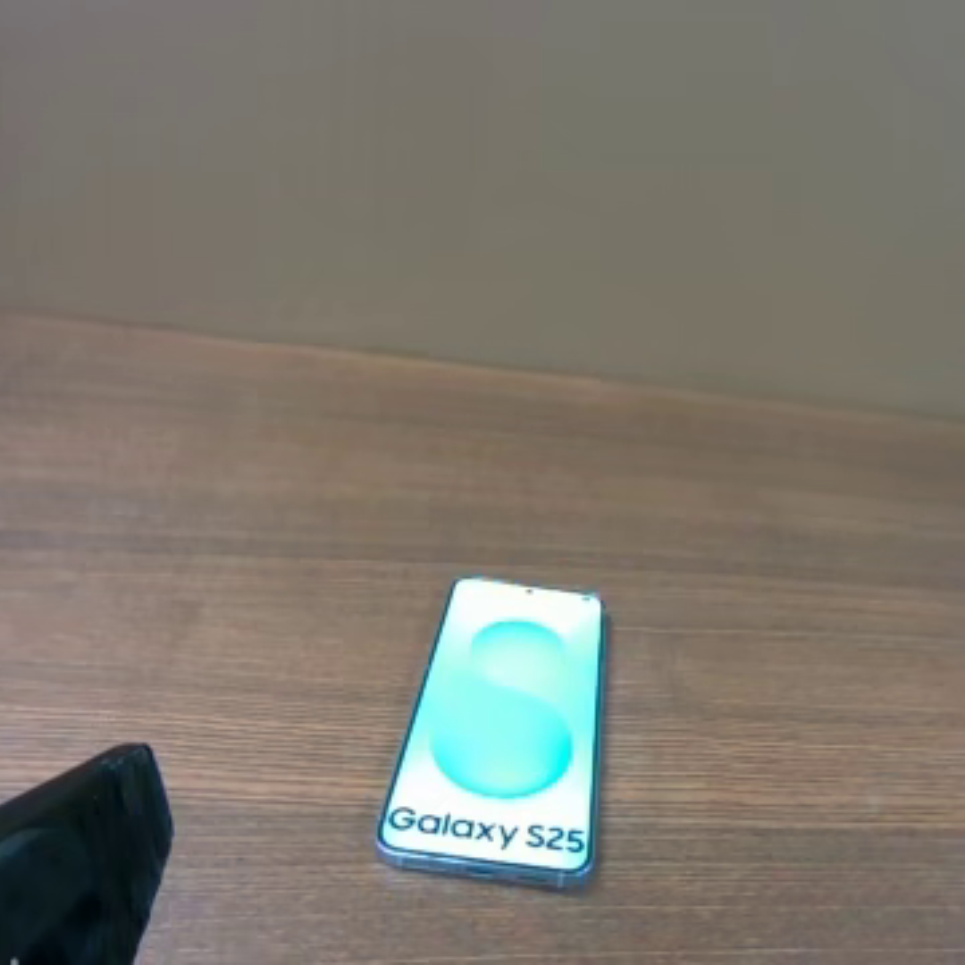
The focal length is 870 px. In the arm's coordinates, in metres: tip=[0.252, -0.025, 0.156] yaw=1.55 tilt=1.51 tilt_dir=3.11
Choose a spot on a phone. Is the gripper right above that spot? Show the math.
Phone: pixel (489, 800)
Going straight down, the gripper lands: below the image
Offset right in the image ≈ -0.011 m
Offset up in the image ≈ 0.133 m
Image right, in the arm's axes = (cos(yaw), sin(yaw)) = (cos(1.55), sin(1.55)) = (0.021, 1.000)
Image up, in the arm's axes = (-sin(yaw), cos(yaw)) = (-1.000, 0.021)
Move = offset right · image right + offset up · image up = -0.011 · (0.021, 1.000) + 0.133 · (-1.000, 0.021) = (-0.133, -0.008) m
New position = tip + move = (0.252, -0.025) + (-0.133, -0.008) = (0.119, -0.033) m
Distance to move = √((-0.133)² + (-0.008)²) = 0.133 m
Lined up (within 0.02 m)? 0.133 ≥ 0.02, so no
